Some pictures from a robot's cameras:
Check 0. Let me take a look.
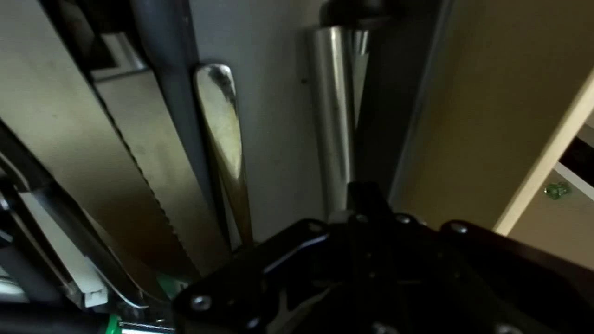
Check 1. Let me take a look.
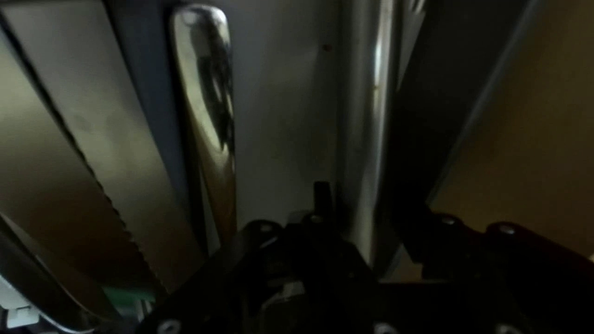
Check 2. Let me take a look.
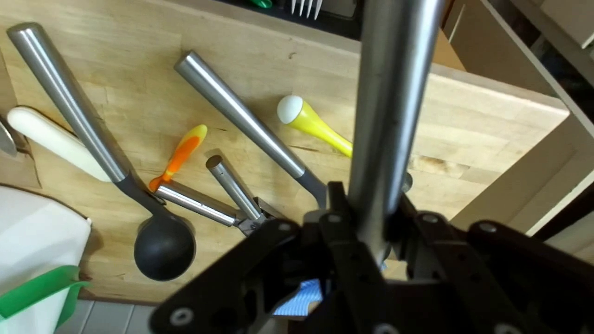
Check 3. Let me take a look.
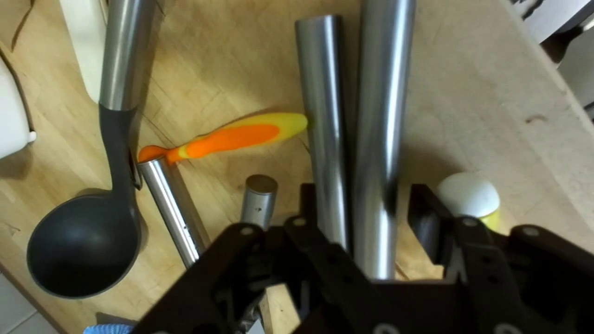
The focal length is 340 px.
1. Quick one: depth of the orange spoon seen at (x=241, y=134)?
Around 0.189 metres.
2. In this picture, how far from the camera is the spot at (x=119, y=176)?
0.261 metres or so.
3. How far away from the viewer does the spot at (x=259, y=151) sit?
About 0.215 metres from the camera.
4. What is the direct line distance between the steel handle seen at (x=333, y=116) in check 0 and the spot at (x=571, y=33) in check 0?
It's about 0.097 metres.
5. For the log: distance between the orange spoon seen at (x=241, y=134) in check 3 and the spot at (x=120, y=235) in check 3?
It comes to 0.180 metres.
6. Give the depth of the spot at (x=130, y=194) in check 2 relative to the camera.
0.382 metres or so.
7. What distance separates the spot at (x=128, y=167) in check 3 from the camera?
Its depth is about 0.256 metres.
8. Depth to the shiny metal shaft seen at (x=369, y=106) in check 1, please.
Estimated at 0.124 metres.
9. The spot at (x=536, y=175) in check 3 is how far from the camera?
About 0.155 metres.
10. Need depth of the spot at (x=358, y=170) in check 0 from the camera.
About 0.214 metres.
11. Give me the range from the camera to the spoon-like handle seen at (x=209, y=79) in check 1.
The depth is 0.124 metres.
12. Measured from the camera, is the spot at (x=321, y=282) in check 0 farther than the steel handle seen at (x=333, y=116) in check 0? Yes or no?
No.
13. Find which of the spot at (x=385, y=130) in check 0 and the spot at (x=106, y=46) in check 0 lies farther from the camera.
It would be the spot at (x=385, y=130) in check 0.
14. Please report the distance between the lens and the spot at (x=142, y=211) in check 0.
The camera is 0.187 metres from the spot at (x=142, y=211) in check 0.
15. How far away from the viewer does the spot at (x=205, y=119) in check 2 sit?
Depth: 0.334 metres.
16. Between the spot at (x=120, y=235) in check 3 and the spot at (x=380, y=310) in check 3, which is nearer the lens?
The nearer one is the spot at (x=380, y=310) in check 3.
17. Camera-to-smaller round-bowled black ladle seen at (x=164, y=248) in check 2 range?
Somewhere near 0.476 metres.
